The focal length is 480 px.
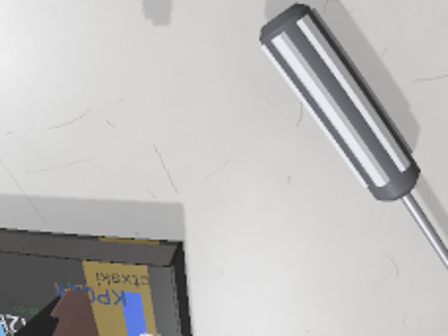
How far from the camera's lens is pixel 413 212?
17.2 centimetres

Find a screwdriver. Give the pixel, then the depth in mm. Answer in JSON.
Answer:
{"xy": [350, 118], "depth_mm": 154}

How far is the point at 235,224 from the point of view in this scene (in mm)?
198

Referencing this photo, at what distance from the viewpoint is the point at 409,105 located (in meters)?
0.171

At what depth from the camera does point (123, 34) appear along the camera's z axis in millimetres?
176

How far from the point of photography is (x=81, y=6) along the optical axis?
17.4cm

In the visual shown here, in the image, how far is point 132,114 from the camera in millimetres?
187

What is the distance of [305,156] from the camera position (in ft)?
0.602
